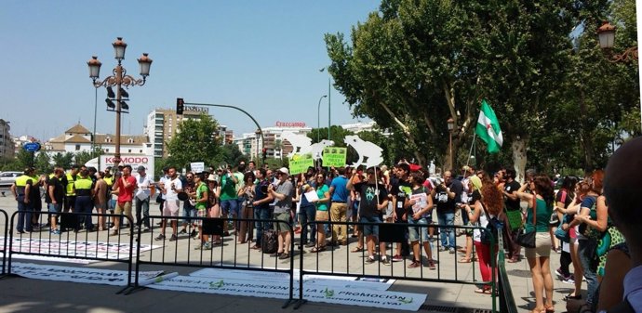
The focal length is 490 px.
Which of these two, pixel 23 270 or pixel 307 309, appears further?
pixel 23 270

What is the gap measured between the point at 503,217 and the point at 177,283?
4748 millimetres

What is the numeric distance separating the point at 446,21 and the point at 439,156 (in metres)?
10.5

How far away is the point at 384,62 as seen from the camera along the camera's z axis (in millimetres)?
30344

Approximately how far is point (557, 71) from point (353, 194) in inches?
722

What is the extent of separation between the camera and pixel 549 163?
59250 millimetres

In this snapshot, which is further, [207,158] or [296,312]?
[207,158]

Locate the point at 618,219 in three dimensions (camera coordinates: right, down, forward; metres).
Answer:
(0.82, 0.17, 1.35)

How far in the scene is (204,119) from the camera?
72312mm

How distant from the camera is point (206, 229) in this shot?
7234mm

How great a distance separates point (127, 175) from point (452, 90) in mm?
22499

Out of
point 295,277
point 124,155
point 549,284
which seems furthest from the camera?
point 124,155

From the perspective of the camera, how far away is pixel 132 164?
21.0 metres

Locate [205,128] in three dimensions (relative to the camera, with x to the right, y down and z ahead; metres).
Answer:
(-17.07, -4.11, 72.00)

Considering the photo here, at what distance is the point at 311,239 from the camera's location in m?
11.7

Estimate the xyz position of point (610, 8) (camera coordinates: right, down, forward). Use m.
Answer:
(16.98, -8.67, 28.62)

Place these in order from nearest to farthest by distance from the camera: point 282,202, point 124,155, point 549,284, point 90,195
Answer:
point 549,284 < point 282,202 < point 90,195 < point 124,155

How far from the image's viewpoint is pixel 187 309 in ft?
19.5

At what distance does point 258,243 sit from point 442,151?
2591 cm

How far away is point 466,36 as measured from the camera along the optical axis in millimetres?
27781

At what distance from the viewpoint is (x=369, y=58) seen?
1216 inches

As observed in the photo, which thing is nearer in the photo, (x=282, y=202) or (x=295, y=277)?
(x=295, y=277)

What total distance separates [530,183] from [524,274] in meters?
2.10
